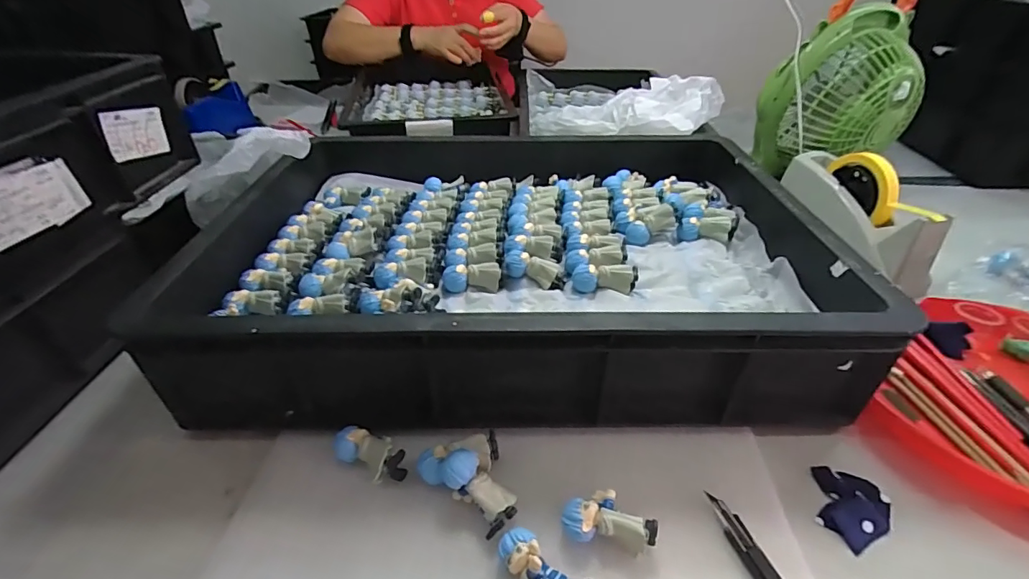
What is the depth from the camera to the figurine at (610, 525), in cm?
32.5
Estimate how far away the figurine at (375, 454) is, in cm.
36.7
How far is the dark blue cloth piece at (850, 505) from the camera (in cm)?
34.6
